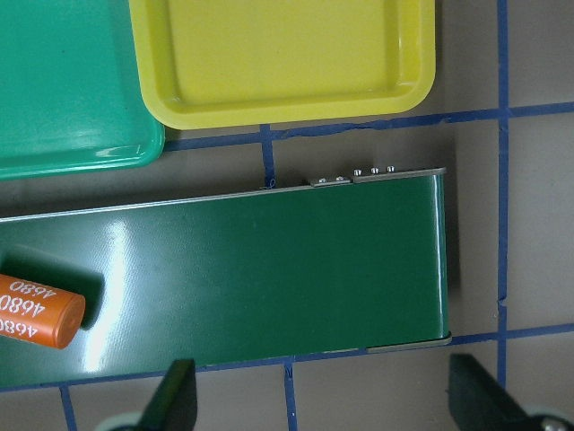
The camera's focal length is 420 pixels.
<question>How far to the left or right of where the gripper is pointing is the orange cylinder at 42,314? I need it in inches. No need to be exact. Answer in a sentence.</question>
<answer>With respect to the gripper tips, the lateral displacement of the orange cylinder at 42,314 is 8 in to the left.</answer>
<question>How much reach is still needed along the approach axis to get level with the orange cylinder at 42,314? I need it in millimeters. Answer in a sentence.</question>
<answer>Along the tool axis, the orange cylinder at 42,314 sits beyond the tool tip by 176 mm.</answer>
